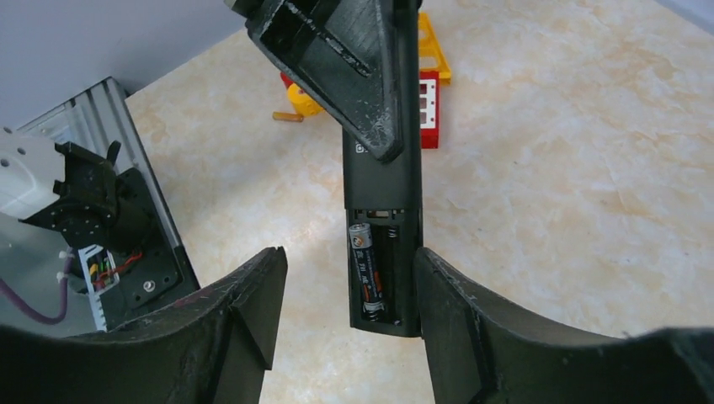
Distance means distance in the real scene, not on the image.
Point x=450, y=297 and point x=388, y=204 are 76 millimeters apart.
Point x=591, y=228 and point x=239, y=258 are 402 millimeters apart.
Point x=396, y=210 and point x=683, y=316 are 358 millimeters apart.
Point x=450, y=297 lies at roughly 95 millimeters from the camera.
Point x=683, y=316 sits 343 millimeters from the camera.
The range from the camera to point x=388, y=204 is 166 millimeters.
